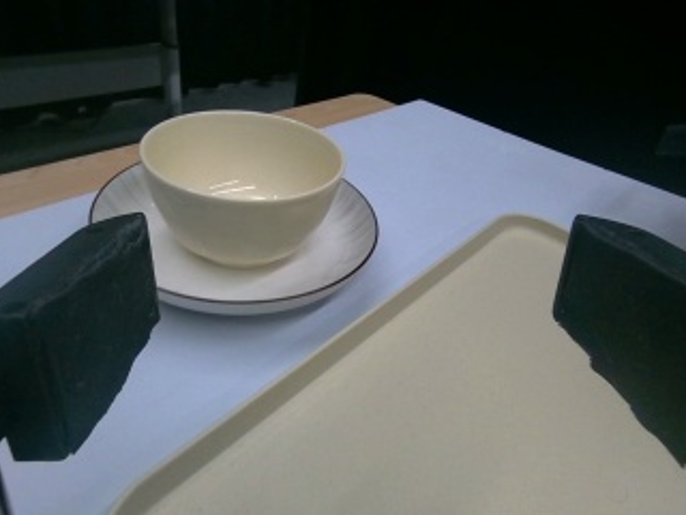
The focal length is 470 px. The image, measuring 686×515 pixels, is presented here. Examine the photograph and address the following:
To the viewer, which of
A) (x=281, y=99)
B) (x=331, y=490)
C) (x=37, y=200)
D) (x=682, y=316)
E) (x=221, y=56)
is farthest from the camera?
(x=281, y=99)

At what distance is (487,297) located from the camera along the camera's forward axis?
1.028 ft

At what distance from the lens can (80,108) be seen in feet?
6.517

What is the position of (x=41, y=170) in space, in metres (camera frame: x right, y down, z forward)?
(-0.265, -0.076, 0.393)

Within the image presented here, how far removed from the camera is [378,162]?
46.6 cm

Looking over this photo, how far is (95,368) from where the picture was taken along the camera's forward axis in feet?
0.228

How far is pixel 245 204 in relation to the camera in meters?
0.230

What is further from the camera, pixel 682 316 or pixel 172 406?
pixel 172 406

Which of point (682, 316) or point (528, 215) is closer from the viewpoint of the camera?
point (682, 316)

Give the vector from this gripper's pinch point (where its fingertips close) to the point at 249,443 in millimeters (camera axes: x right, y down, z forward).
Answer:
(-46, 75, 88)

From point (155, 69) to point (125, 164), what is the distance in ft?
4.784

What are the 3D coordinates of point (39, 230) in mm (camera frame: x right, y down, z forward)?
(-202, -18, 298)

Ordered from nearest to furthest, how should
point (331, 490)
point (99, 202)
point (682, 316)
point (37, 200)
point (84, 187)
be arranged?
point (682, 316) < point (331, 490) < point (99, 202) < point (37, 200) < point (84, 187)

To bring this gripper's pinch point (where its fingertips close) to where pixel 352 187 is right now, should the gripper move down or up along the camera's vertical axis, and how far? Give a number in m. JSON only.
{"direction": "up", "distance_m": 0.058}

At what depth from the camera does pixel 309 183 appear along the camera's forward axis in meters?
0.313

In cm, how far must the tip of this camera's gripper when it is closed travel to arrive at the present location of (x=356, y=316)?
17.1

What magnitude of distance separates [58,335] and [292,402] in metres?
0.171

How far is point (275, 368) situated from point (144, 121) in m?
2.152

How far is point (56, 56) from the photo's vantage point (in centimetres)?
142.9

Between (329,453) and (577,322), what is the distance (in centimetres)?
14.4

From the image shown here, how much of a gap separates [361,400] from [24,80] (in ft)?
5.457

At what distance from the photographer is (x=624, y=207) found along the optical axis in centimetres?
46.3

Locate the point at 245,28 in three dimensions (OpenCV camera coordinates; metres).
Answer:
(-0.482, -1.126, 2.256)

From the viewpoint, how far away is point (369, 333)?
0.867 ft

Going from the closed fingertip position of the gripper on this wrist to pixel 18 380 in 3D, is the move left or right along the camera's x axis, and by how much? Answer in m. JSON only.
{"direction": "left", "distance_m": 0.048}

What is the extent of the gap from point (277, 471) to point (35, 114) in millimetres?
2202

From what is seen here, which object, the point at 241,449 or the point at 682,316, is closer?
the point at 682,316
